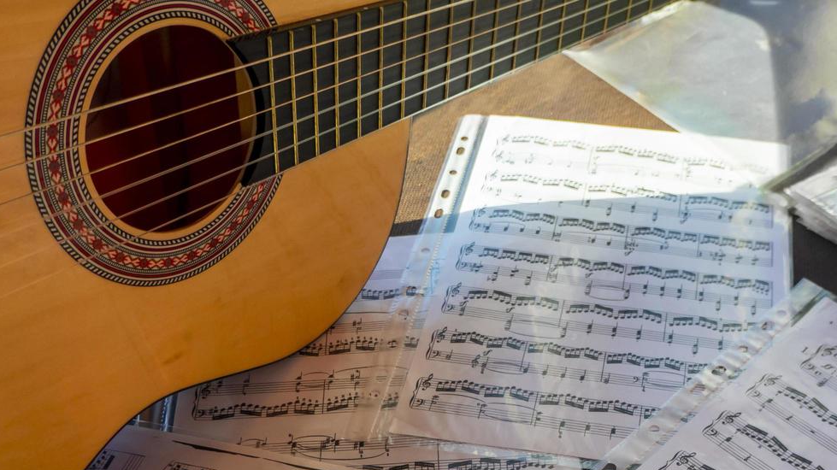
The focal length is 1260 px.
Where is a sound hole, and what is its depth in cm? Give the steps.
Pixel: (168, 128)
Opposite edges: (146, 232), (191, 26)
Size in pixels = sqrt((191 - 146)^2 + (232 - 26)^2) = 211 px
True size: about 9.0 cm
Distance from the camera = focal length * true size / size in pixels = 1260 * 9.0 / 211 = 53.7 cm
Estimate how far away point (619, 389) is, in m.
0.590
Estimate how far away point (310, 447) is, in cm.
57.3
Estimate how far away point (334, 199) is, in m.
0.576
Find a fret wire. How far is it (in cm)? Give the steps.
Pixel: (293, 103)
Opposite edges: (291, 32), (296, 165)
Size in pixels = sqrt((296 - 291)^2 + (165 - 32)^2) = 133 px
True size: about 5.6 cm
Distance from the camera = focal length * true size / size in pixels = 1260 * 5.6 / 133 = 53.1 cm
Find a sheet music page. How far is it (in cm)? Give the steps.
Pixel: (351, 379)
Opposite edges: (185, 390), (588, 466)
Size in pixels = sqrt((588 - 185)^2 + (466 - 390)^2) = 410 px
True size: about 19.1 cm
Distance from the camera = focal length * true size / size in pixels = 1260 * 19.1 / 410 = 58.7 cm
